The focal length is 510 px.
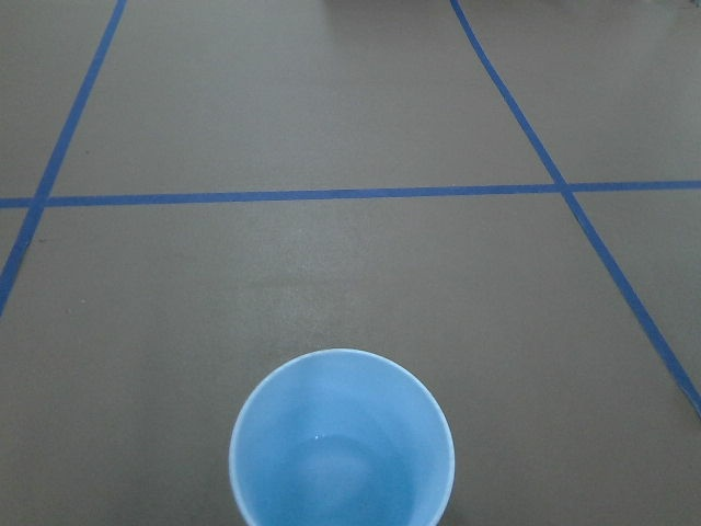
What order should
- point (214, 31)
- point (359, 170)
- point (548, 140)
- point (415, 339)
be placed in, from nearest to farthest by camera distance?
point (415, 339)
point (359, 170)
point (548, 140)
point (214, 31)

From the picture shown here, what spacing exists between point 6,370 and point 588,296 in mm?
343

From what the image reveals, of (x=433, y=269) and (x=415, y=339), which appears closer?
(x=415, y=339)

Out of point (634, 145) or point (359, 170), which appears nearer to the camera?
point (359, 170)

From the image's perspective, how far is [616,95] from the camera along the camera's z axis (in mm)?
519

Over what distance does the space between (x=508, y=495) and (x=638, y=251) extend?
21.5 centimetres

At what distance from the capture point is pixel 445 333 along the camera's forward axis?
300 millimetres

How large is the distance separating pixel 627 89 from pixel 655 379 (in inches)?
14.46

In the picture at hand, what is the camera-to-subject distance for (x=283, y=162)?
0.403 meters

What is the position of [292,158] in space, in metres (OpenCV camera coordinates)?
(-0.047, -0.083, 0.407)

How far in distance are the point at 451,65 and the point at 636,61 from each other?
0.740 ft

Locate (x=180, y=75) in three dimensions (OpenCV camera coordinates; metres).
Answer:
(-0.165, -0.180, 0.487)

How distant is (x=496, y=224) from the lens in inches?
14.59

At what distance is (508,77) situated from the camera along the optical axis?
20.88 inches

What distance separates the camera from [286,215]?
36.1cm

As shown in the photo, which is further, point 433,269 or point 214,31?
point 214,31

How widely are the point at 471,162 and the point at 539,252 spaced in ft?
0.350

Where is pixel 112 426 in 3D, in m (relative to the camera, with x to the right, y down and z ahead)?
(-0.117, 0.081, 0.248)

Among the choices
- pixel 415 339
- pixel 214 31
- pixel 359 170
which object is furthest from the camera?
pixel 214 31

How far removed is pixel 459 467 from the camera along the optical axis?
0.246 metres

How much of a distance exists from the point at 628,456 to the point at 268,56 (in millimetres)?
471

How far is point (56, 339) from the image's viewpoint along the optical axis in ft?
0.917

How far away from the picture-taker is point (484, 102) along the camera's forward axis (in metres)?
0.491
